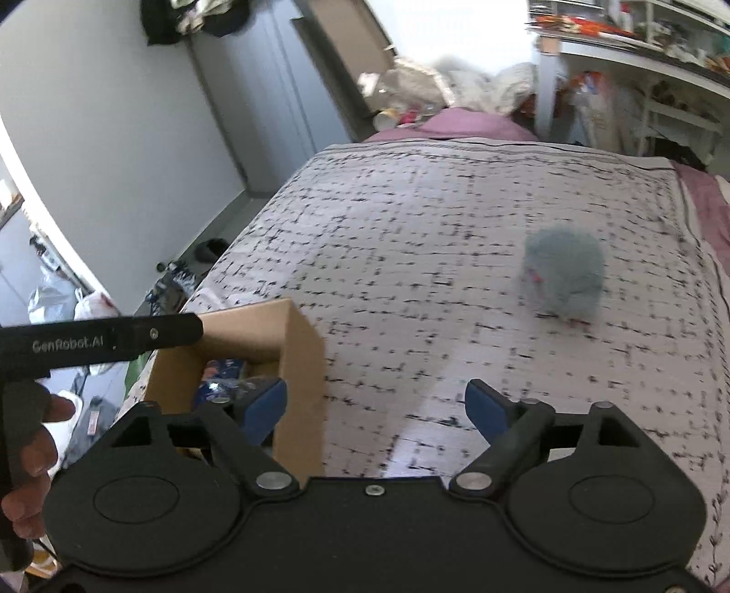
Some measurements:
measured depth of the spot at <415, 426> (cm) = 28
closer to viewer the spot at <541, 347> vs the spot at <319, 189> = spot at <541, 347>
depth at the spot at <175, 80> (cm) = 109
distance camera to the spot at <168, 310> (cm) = 116
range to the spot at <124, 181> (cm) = 102
